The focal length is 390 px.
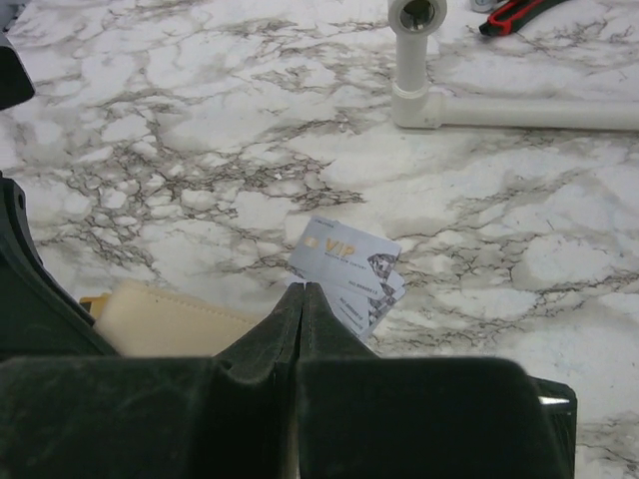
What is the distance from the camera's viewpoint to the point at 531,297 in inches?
12.12

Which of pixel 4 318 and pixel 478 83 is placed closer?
pixel 4 318

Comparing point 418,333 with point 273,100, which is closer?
point 418,333

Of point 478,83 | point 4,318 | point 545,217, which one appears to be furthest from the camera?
point 478,83

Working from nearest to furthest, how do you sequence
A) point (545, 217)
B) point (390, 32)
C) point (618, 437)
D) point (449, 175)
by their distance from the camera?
point (618, 437), point (545, 217), point (449, 175), point (390, 32)

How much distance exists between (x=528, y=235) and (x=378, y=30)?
30.3 centimetres

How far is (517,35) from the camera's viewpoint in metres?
0.437

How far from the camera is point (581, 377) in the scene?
279 mm

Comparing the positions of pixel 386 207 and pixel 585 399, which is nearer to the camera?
pixel 585 399

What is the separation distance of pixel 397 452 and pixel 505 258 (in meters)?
0.330

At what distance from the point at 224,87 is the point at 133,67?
5.46 inches

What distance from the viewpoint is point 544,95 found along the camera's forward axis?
39.5 cm

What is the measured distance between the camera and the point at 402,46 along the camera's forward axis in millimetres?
309

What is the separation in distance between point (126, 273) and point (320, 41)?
345mm

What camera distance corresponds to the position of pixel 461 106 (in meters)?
0.369

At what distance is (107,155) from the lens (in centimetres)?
43.4

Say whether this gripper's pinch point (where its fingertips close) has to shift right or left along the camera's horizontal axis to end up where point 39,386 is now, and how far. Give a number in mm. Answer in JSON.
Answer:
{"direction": "left", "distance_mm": 18}

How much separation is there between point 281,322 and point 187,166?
351 millimetres

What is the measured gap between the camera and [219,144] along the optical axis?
420mm

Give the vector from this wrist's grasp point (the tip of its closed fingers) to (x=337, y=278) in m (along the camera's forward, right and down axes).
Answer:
(0.185, 0.019, 0.012)

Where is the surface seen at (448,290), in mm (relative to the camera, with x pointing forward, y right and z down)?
(319, 103, 40)

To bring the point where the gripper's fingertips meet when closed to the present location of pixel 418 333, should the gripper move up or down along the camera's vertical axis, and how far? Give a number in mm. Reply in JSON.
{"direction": "down", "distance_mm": 53}

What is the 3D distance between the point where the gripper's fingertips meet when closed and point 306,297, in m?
0.024

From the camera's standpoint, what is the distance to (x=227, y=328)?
0.600 feet

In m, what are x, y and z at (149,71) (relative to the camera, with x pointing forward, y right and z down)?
(0.489, -0.218, -0.214)

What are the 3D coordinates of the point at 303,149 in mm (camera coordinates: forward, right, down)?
(402, -20, -95)

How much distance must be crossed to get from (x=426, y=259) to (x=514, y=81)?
0.751 ft
